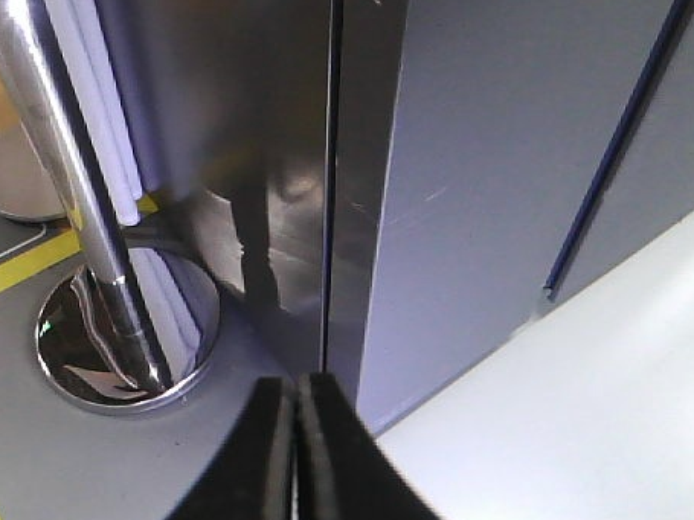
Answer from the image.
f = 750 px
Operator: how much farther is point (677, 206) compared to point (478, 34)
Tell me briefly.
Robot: It's 75.7 cm deeper.
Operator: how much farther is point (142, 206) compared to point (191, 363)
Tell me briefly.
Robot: It's 18.3 cm deeper.
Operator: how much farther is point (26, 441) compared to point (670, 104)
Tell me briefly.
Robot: It's 20.1 cm deeper.
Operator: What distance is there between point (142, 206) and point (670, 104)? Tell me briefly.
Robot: About 87.9 cm.
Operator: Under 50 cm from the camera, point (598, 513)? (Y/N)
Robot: N
